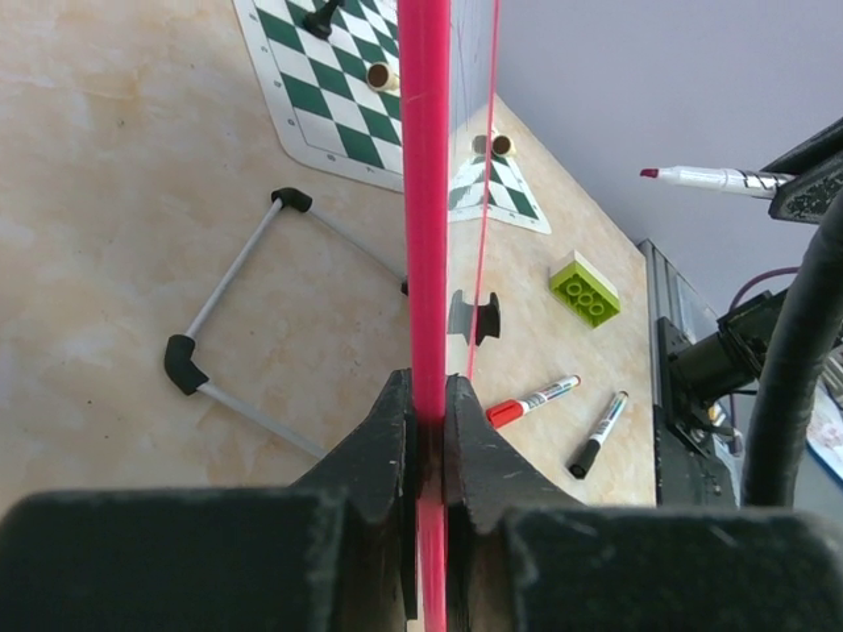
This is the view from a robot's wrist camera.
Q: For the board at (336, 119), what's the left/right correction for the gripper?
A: 7.2 centimeters to the left
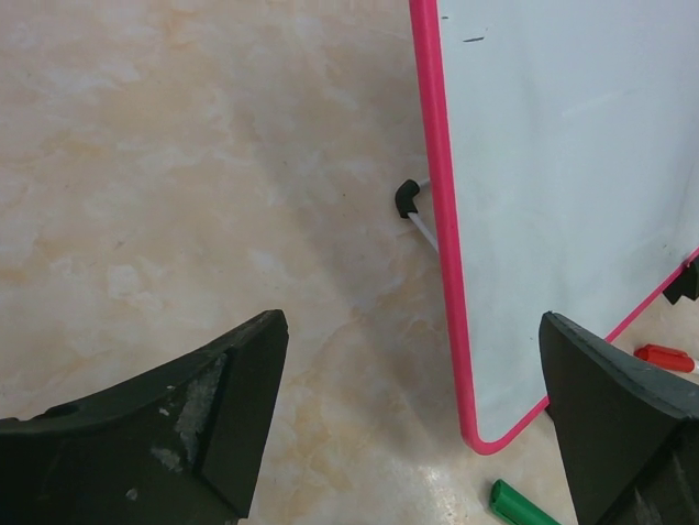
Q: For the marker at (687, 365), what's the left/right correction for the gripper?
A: 18.3 centimeters to the right
